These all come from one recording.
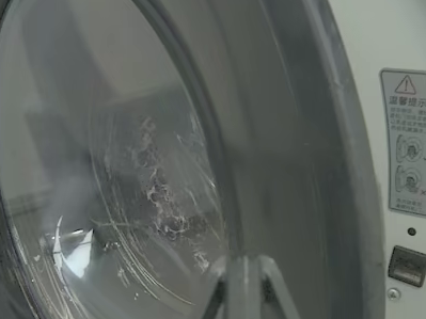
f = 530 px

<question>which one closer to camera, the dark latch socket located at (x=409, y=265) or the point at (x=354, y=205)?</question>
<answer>point at (x=354, y=205)</answer>
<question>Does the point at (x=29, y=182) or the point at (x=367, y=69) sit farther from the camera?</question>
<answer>point at (x=29, y=182)</answer>
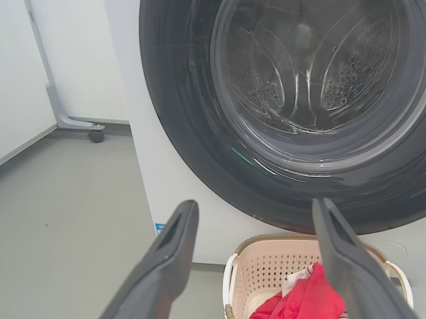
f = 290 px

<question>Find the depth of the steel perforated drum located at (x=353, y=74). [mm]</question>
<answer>399</answer>
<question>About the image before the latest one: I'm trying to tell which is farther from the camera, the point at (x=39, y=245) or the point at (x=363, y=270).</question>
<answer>point at (x=39, y=245)</answer>
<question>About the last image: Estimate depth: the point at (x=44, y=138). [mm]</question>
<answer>1190</answer>
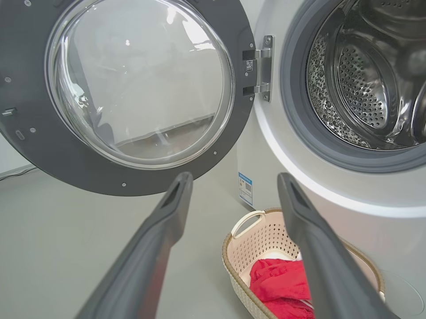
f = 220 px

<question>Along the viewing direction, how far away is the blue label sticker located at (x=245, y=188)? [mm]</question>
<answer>635</answer>
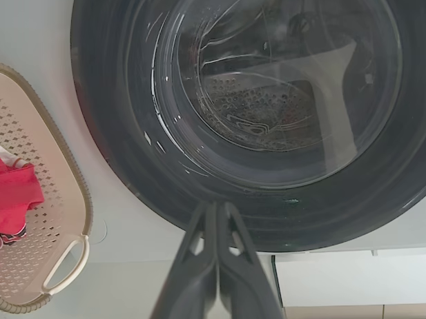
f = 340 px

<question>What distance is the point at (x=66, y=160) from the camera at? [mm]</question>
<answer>395</answer>
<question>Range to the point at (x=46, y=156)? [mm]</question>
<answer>392</answer>
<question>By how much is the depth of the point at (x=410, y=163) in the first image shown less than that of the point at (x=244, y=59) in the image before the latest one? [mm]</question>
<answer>147</answer>
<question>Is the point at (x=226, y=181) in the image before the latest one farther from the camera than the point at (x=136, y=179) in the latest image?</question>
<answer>Yep.</answer>
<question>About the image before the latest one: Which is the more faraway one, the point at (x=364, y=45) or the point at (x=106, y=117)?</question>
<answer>point at (x=364, y=45)</answer>
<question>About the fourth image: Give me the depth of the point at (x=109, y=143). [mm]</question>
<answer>395</answer>
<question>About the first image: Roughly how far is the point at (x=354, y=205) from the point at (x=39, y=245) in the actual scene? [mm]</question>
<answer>315</answer>
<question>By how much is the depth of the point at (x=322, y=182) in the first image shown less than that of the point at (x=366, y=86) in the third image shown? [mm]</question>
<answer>412</answer>
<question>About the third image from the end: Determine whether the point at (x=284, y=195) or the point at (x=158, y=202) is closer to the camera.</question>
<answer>point at (x=284, y=195)</answer>
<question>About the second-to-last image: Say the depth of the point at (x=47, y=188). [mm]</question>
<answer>843</answer>
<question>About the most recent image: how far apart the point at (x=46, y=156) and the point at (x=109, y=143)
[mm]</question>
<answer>74</answer>
